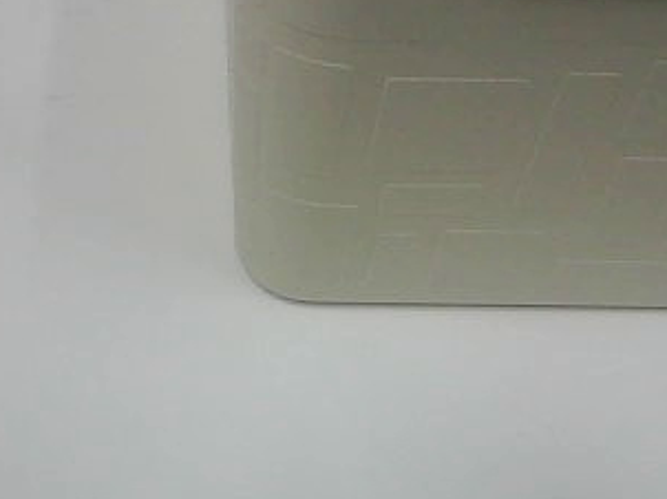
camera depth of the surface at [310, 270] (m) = 0.439
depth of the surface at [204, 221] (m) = 0.491
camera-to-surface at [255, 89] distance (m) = 0.379
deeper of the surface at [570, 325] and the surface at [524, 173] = surface at [570, 325]
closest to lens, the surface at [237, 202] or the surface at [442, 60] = surface at [442, 60]
